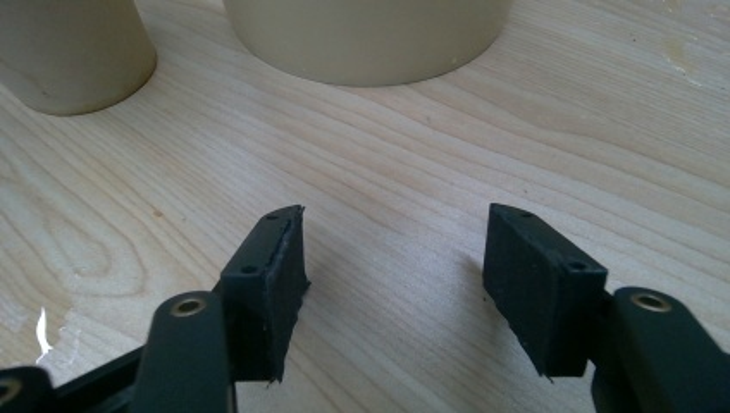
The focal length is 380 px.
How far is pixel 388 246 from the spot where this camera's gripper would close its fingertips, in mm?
6

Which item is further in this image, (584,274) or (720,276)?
(720,276)

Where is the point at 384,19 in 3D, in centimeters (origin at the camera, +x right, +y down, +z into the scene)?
(0.7, -6.4, 12.8)

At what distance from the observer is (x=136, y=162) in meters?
0.13

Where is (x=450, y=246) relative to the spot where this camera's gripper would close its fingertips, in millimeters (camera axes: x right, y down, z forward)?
(17, 6, 1)

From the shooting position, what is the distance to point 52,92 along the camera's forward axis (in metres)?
0.13

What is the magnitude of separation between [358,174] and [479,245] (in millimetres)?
45

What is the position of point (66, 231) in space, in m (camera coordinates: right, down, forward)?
(-0.092, 0.008, 0.115)

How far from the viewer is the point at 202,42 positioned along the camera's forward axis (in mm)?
165

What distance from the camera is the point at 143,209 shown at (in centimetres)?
12.0

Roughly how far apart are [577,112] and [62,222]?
0.18 meters

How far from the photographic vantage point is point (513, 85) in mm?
150

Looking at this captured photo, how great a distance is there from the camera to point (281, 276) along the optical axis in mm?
70

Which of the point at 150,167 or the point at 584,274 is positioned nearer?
the point at 584,274

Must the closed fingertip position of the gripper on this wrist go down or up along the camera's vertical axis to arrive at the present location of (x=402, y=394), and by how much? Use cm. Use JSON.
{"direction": "down", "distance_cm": 4.0}

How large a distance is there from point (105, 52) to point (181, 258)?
0.270 ft

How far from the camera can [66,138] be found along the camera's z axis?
13.5cm

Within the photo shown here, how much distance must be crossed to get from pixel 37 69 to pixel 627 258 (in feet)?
0.65

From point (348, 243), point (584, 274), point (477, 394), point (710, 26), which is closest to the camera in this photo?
point (584, 274)

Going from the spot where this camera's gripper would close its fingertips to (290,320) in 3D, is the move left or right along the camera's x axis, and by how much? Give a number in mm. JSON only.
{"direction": "left", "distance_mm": 24}

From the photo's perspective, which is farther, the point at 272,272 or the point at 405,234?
the point at 405,234

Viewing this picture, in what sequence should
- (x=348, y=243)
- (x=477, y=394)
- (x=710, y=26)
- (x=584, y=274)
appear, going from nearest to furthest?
(x=584, y=274) < (x=477, y=394) < (x=348, y=243) < (x=710, y=26)

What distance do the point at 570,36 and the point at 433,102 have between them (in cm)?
7.8

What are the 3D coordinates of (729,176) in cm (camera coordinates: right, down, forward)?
(12.4, -1.0, 12.7)

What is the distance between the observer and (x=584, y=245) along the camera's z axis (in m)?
0.11

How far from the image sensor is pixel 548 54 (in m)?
0.16

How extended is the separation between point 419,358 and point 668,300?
56 millimetres
